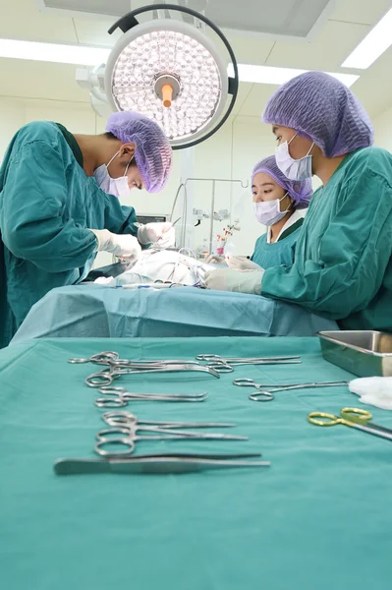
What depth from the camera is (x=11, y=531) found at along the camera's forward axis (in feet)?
1.14

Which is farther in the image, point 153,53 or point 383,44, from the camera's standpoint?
point 383,44

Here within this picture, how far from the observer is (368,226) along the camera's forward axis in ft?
3.68

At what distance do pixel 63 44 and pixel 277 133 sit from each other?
266 centimetres

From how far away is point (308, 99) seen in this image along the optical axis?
1415mm

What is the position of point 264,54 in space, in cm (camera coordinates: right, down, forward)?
(58, -203, 352)

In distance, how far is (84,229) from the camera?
62.1 inches

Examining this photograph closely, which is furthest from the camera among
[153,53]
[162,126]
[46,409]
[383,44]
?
[383,44]

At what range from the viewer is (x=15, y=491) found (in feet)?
1.34

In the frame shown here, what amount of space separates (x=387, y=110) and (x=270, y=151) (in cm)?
139

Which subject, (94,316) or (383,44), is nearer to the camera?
(94,316)

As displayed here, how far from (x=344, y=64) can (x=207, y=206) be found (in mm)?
2080

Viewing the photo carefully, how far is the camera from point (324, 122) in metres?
1.39

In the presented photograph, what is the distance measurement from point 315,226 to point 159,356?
0.75m

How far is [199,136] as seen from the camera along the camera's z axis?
1263 millimetres

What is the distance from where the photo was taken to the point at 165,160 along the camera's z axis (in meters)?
1.88

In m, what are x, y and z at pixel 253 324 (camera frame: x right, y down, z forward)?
(0.17, 0.09, 1.23)

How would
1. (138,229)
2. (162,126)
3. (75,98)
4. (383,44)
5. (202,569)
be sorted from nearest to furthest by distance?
(202,569) < (162,126) < (138,229) < (383,44) < (75,98)

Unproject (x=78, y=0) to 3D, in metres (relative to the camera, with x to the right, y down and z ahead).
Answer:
(-0.44, -1.11, 1.57)

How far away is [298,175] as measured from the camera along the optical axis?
161cm

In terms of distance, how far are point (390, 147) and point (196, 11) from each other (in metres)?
4.47

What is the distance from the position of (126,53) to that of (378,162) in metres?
0.73

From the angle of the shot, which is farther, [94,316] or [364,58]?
[364,58]
